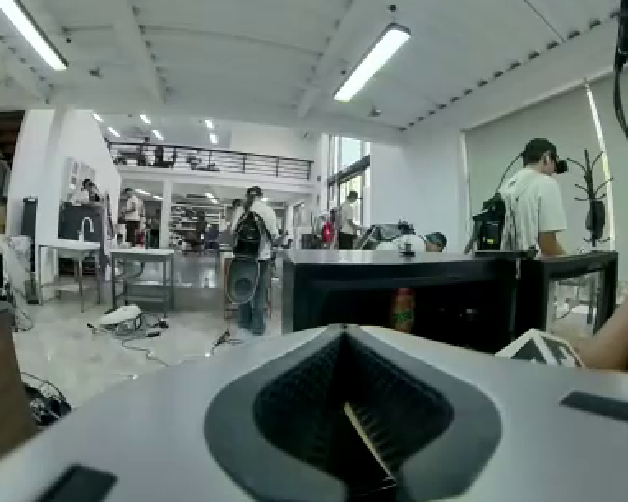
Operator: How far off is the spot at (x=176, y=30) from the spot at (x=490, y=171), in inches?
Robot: Roughly 148.4 inches in a straight line.
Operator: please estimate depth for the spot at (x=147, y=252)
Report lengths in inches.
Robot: It's about 105.1 inches away.
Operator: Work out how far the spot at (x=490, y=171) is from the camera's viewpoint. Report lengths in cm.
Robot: Approximately 250.4 centimetres.
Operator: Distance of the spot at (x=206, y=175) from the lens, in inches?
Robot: About 166.2 inches from the camera.
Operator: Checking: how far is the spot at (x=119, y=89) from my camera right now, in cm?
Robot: Approximately 240.7 centimetres.
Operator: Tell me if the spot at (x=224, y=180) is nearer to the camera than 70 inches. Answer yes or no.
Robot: No
